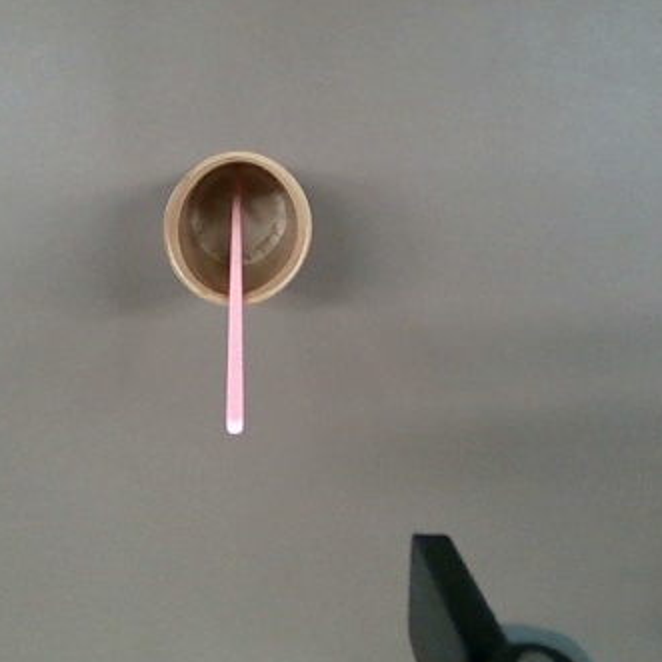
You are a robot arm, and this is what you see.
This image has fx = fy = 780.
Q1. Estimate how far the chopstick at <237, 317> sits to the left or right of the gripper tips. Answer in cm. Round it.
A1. Right: 1 centimetre.

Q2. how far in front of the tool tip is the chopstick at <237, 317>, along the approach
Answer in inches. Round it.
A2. 10 inches.

